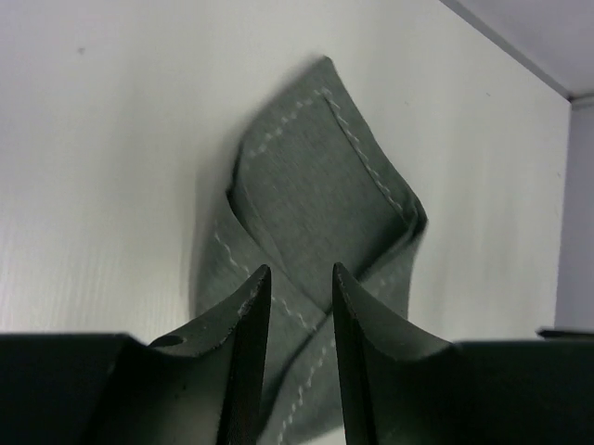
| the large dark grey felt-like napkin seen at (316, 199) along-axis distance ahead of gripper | 152 millimetres |
